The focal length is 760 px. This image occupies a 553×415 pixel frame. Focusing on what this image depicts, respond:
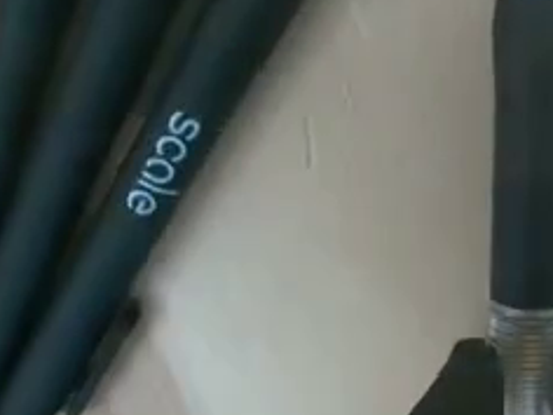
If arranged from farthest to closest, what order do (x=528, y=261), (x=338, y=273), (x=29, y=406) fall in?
(x=29, y=406)
(x=338, y=273)
(x=528, y=261)

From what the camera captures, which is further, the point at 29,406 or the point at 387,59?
the point at 29,406

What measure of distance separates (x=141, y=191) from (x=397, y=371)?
0.150 ft

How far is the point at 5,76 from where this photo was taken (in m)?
0.120

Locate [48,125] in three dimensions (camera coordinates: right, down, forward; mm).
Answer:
(-32, -12, 121)

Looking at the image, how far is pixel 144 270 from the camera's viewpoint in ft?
0.419

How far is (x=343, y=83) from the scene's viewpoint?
0.104 m

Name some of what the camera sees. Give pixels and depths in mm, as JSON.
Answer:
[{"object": "pen", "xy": [535, 118], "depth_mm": 87}]

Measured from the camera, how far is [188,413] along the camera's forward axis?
0.437 ft

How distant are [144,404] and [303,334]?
0.114 feet

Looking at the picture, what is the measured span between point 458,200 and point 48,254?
0.213 ft

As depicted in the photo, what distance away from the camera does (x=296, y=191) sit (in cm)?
11.2

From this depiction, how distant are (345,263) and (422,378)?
21mm

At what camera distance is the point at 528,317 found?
0.092 m

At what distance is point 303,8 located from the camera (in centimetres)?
10.4

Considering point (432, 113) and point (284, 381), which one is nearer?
point (432, 113)

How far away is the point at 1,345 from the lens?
136mm

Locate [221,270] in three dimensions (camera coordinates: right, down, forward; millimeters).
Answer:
(-8, 10, 122)
